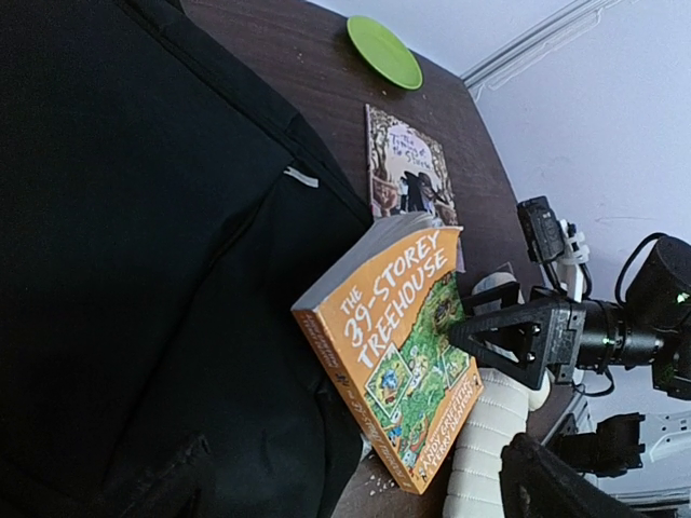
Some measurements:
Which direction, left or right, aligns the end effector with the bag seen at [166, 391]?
Left.
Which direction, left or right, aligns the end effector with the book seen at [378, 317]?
Right.
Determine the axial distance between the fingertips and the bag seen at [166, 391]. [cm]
4 centimeters.
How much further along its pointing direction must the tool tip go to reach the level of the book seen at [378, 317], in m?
0.13 meters.
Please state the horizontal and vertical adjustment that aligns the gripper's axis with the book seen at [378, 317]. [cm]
1 centimeter to the right, 3 centimeters down.
